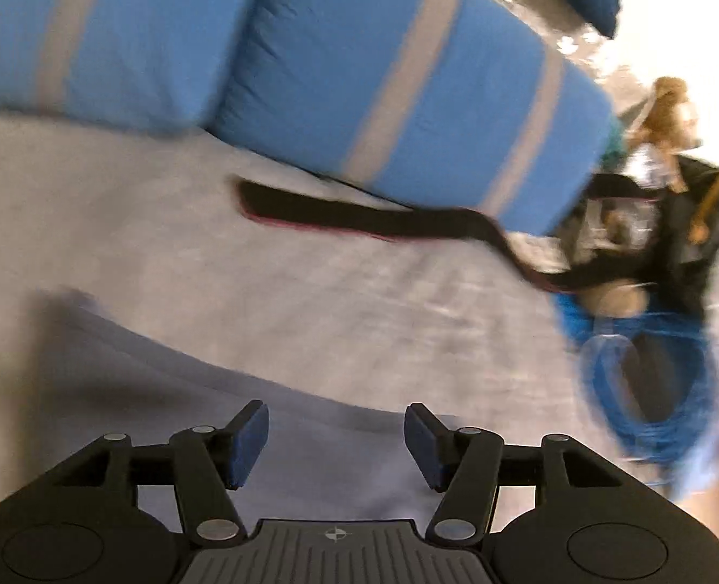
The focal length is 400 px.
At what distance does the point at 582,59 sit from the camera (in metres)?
0.56

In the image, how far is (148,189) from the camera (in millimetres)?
336

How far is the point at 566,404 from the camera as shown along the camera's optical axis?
1.616 ft

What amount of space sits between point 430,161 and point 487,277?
0.571ft

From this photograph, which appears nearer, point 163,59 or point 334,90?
point 163,59

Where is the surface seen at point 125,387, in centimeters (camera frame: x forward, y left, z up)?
(19.5, 13.2, -5.3)

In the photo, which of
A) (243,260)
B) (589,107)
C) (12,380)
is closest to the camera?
(12,380)

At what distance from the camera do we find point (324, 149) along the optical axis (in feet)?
1.53

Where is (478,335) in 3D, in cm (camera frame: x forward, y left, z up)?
(46.8, -14.3, -5.1)

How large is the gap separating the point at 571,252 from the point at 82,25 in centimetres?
78.2

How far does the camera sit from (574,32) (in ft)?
1.71

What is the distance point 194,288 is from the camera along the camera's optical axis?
31.1 cm

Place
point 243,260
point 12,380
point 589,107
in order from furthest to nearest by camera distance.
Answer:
point 589,107, point 243,260, point 12,380

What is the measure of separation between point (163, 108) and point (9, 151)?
179 millimetres

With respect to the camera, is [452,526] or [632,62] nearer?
[452,526]

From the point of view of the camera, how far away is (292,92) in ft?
1.35

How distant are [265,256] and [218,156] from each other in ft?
0.46

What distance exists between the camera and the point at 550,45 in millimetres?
474

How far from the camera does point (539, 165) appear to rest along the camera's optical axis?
555mm

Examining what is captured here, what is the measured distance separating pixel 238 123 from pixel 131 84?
0.14 m

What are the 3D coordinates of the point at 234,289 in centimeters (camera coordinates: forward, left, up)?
(33.7, 10.8, 0.3)

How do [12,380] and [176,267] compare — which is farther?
[176,267]

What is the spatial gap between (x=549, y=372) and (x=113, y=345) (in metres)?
0.52
